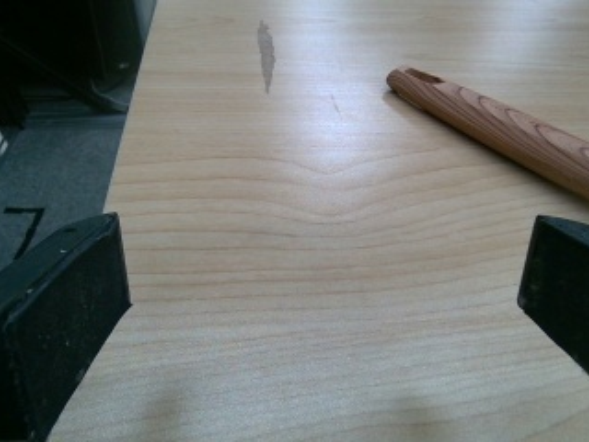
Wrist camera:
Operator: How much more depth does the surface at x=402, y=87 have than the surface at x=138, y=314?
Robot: The surface at x=402, y=87 is 8.9 cm farther back.
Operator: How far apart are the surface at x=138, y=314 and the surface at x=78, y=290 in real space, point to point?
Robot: 6.1 cm or so.
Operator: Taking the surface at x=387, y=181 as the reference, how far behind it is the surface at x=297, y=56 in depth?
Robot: About 7.1 cm.
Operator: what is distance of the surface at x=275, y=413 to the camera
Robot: Roughly 11.0 cm.
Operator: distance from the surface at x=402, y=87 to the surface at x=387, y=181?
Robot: Approximately 6.9 cm.
